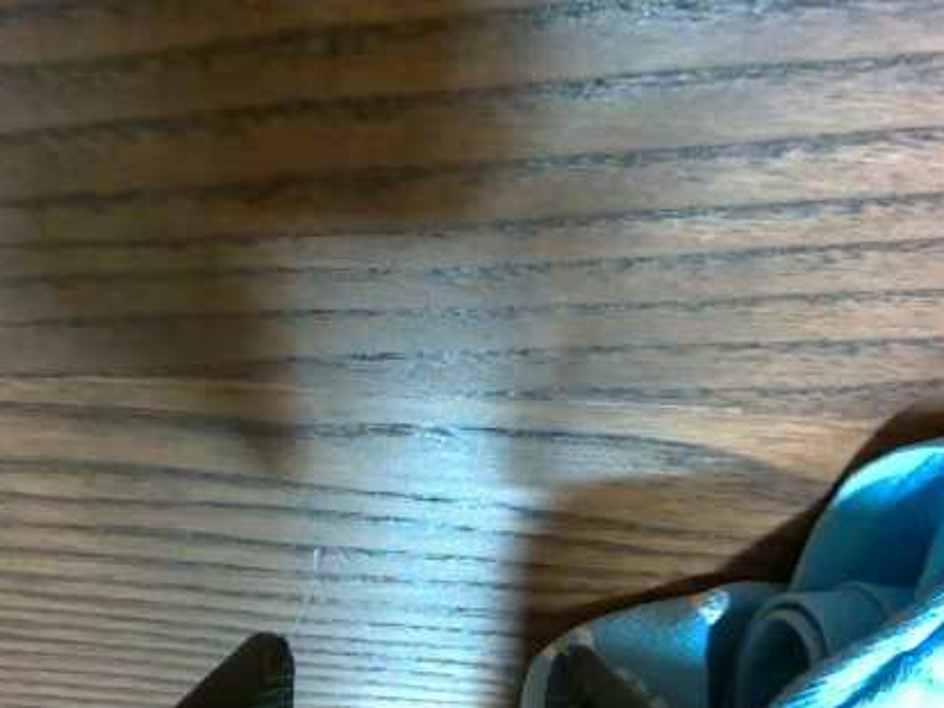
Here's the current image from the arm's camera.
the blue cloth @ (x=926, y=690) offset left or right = 0.07 m right.
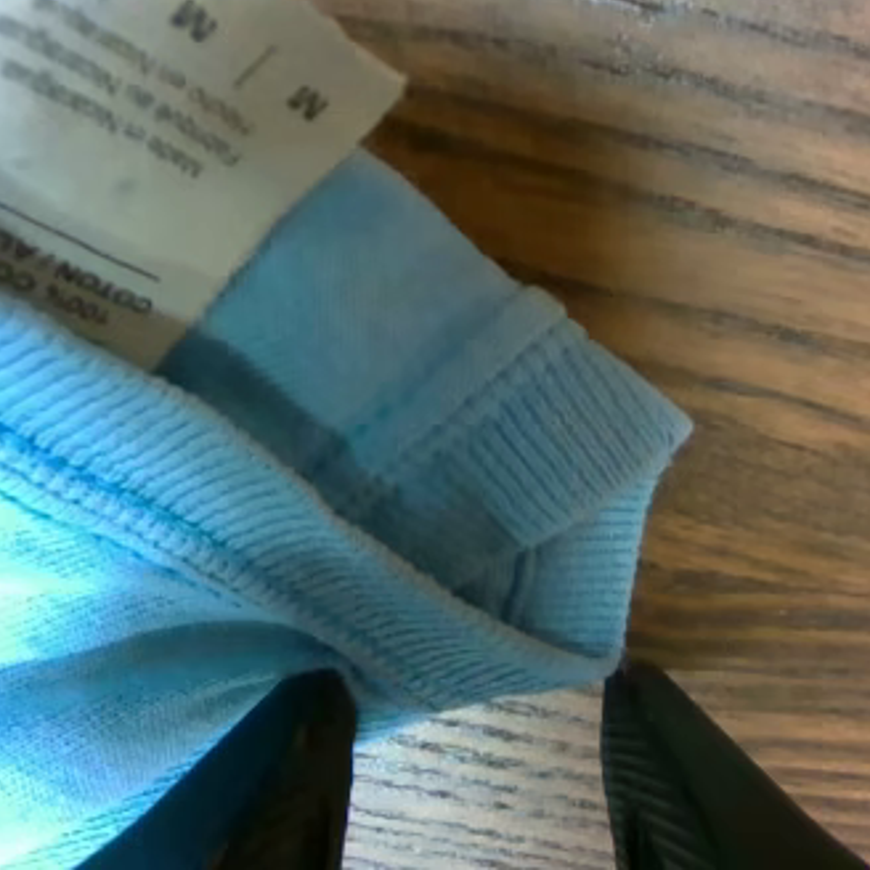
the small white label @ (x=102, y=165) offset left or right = 0.03 m left.
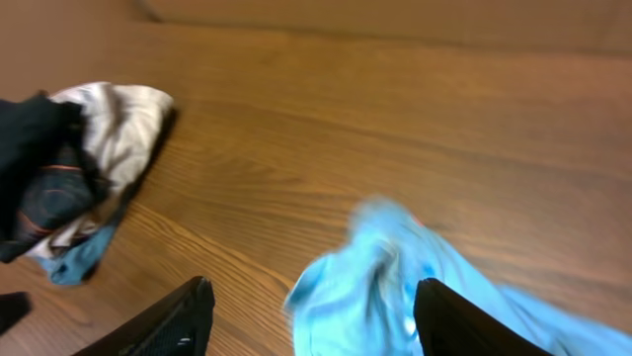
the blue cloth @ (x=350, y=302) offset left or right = 0.04 m right.
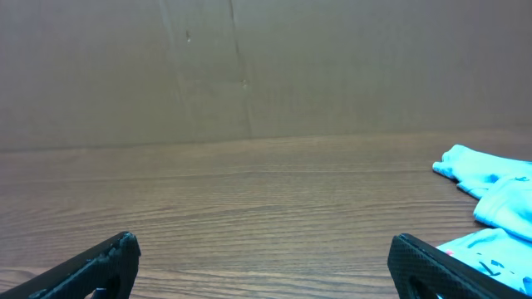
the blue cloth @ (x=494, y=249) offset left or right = 0.25 m right.
